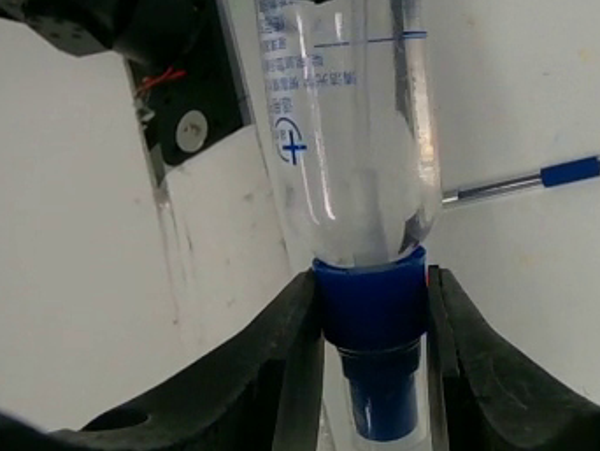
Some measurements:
> Tell which is farther away: point column 307, row 92 or point column 72, row 218.
Point column 72, row 218
> Is the blue cap at column 374, row 302 less than 30 cm from the camera?
Yes
> Say which is nearer to the lens: point column 9, row 14 or point column 332, row 2.
Point column 332, row 2
